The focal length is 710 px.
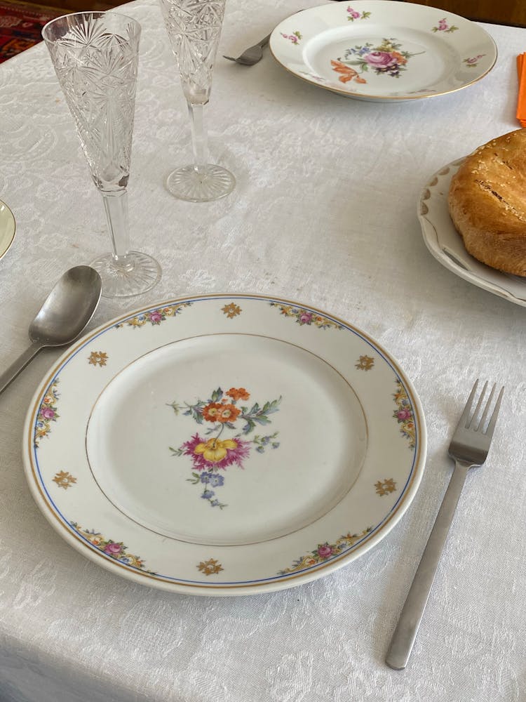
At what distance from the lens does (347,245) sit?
0.73m

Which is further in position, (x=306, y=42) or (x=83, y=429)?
(x=306, y=42)

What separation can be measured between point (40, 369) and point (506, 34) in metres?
0.92

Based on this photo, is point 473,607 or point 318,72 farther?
point 318,72

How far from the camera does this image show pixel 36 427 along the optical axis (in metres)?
0.50

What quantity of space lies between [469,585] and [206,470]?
0.19m

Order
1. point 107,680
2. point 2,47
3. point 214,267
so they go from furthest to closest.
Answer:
point 2,47 > point 214,267 > point 107,680

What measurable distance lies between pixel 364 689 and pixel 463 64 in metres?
0.85

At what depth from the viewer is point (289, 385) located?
56 centimetres

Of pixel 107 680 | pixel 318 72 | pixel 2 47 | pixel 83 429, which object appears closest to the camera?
pixel 107 680

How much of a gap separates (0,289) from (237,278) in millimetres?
223

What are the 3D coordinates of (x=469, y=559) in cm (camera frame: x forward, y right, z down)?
(46, 13, 14)

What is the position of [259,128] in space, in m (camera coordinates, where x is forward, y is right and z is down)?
(0.90, 0.00, -0.28)

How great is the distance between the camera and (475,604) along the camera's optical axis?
437 mm

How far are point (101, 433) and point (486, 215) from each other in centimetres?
40

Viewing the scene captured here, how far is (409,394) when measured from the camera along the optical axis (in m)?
0.52

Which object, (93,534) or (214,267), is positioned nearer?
(93,534)

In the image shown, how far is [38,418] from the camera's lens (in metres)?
0.51

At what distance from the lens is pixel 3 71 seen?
39.5 inches

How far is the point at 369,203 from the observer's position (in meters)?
0.78

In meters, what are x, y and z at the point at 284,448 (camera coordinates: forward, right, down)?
(0.52, 0.02, 0.07)

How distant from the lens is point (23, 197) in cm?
78

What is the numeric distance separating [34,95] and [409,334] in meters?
0.63
